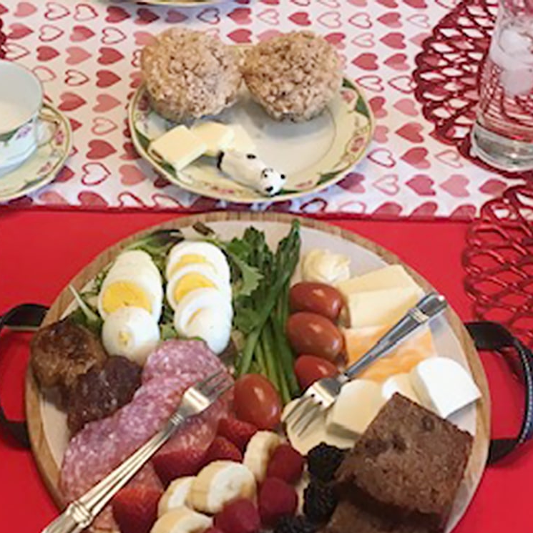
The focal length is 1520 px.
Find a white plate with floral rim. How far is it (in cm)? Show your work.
Position in the image: (273, 143)
Edge pixels: (138, 152), (370, 141)
Apparent span = √((370 - 138)² + (152 - 141)²) = 232 px
Real span ≈ 16.7 cm
Distance from the camera = focal length × real span / apparent span = 1520 × 16.7 / 232 = 109.4 cm
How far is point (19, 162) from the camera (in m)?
1.061
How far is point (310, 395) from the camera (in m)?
0.904
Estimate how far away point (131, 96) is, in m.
1.128
